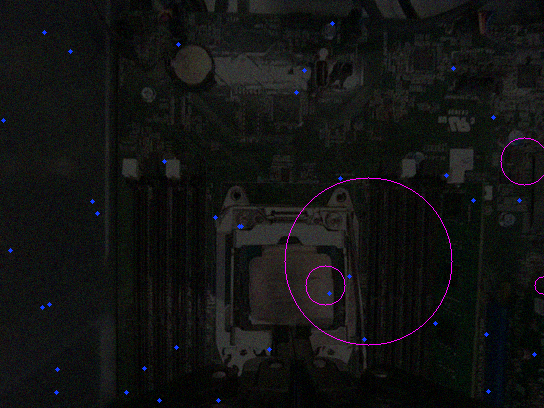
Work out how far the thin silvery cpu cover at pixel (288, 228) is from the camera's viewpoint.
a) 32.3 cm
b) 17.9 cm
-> b
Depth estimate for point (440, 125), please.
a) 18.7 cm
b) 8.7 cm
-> a
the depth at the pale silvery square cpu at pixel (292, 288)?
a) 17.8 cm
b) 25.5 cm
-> a
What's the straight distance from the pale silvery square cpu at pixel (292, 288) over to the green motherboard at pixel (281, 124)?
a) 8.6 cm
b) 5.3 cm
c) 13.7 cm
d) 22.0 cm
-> a
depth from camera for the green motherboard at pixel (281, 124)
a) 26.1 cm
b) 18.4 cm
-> b
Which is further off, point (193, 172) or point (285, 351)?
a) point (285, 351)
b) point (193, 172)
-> b
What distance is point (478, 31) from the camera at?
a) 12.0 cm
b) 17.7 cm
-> b
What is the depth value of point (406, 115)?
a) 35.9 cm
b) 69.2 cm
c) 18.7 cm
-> c
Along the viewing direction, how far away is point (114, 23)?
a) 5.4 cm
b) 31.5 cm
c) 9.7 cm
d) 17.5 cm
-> d
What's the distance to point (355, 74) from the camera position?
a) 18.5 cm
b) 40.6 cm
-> a
